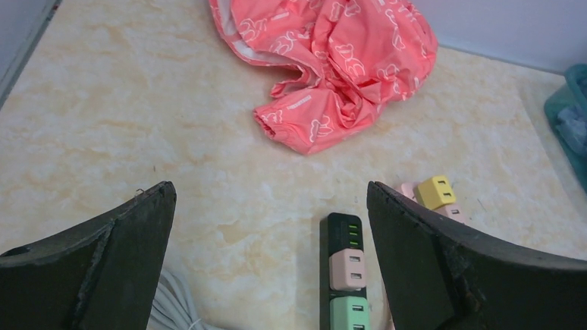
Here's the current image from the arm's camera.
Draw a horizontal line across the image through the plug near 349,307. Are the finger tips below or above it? above
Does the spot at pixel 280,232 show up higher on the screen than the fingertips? no
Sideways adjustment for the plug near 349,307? right by 81 mm
